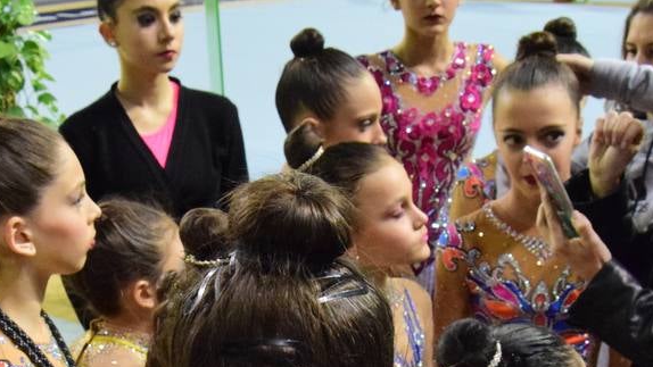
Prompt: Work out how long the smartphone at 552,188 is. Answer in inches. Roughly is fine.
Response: 6 inches

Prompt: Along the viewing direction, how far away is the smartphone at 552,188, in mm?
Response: 1892 millimetres

